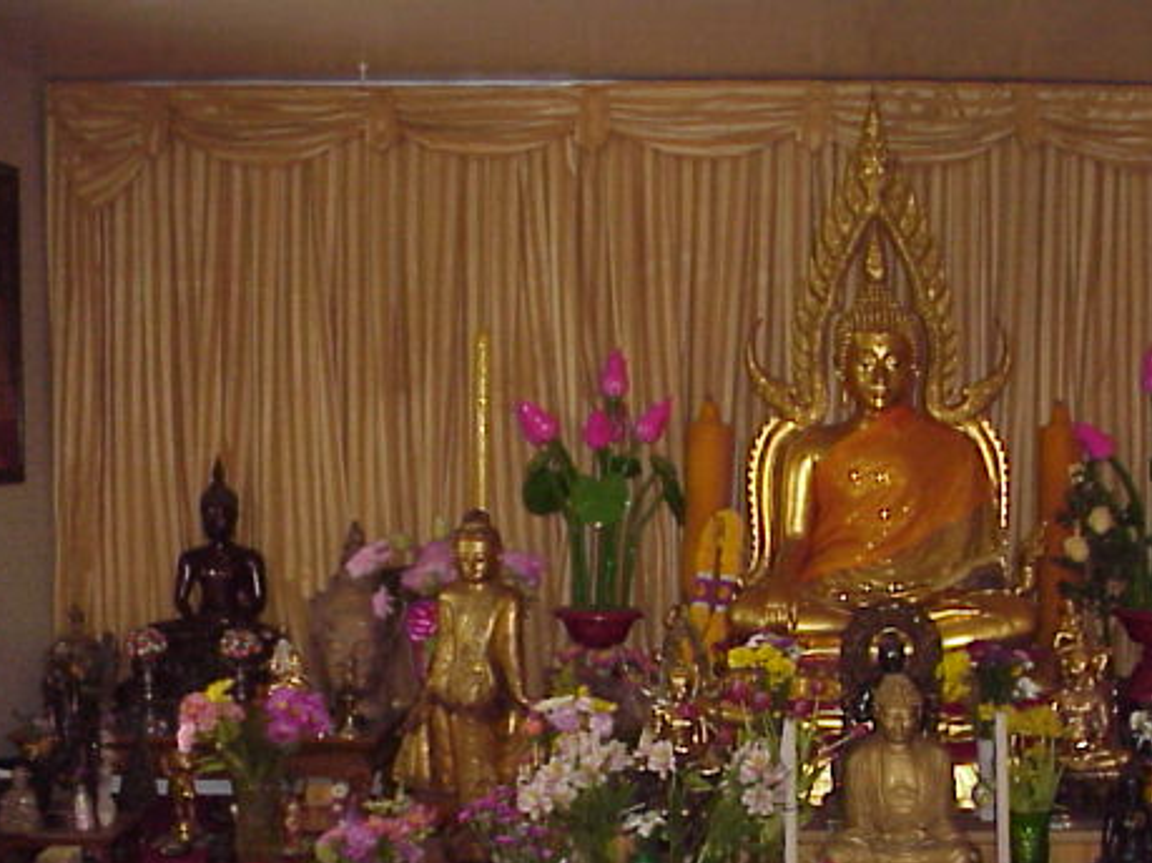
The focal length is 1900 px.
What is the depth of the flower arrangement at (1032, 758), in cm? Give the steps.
Edge pixels: (1035, 703), (1035, 813)
Real span ≈ 28.5 cm
Span in the image = 813 − 703 = 110 px
Depth = focal length × real span / span in the image = 1900 × 28.5 / 110 = 492.3 cm
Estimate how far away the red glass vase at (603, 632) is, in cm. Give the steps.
Edge pixels: (556, 614), (641, 615)
Real span ≈ 28.5 cm
Span in the image = √((641 − 556)² + (615 − 614)²) = 85 px
Depth = focal length × real span / span in the image = 1900 × 28.5 / 85 = 637.1 cm
